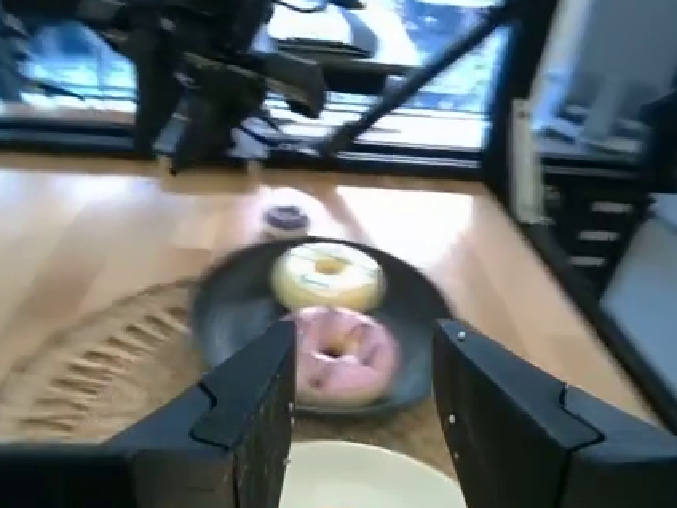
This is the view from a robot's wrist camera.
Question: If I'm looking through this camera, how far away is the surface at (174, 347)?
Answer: 36.6 centimetres.

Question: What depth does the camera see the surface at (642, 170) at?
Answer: 71.7 centimetres.

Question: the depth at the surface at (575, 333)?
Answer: 44.3 centimetres.

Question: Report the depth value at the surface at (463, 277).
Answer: 49.6 centimetres.

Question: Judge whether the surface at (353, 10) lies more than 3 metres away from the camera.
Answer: No.

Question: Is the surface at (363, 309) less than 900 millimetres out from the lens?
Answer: Yes.

